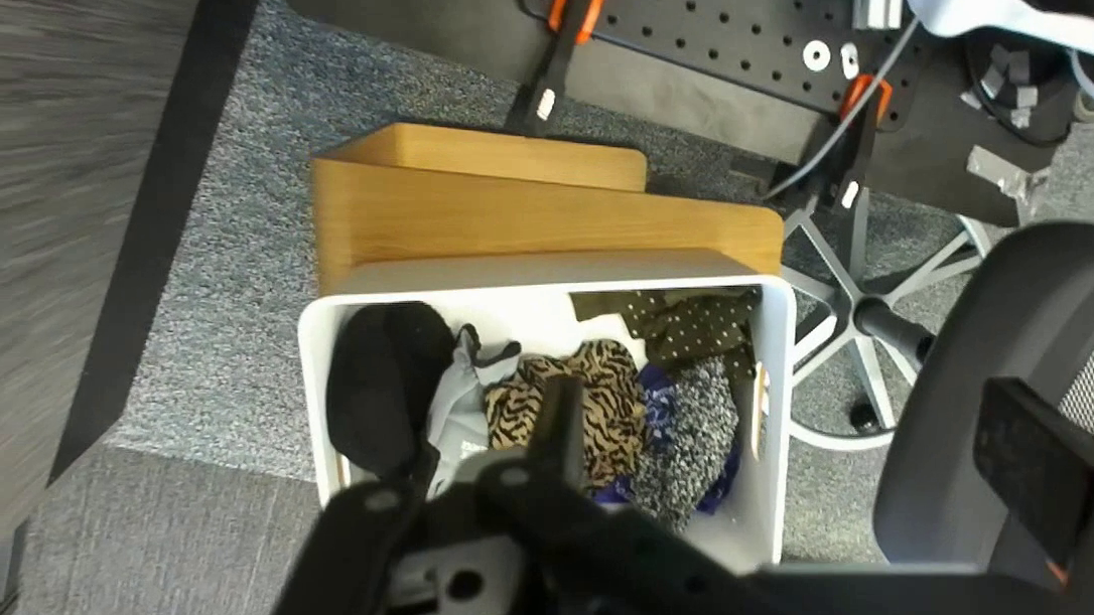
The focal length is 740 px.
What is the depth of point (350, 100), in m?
1.281
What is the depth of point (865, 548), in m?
1.803
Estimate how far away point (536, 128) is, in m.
0.498
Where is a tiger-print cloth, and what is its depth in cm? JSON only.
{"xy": [602, 363], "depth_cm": 73.0}
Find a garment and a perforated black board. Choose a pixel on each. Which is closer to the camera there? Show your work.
Garment: pixel (454, 431), depth ≈ 65.9 cm
Perforated black board: pixel (723, 1), depth ≈ 52.5 cm
Compare the depths: 52.5 < 65.9
Answer: perforated black board
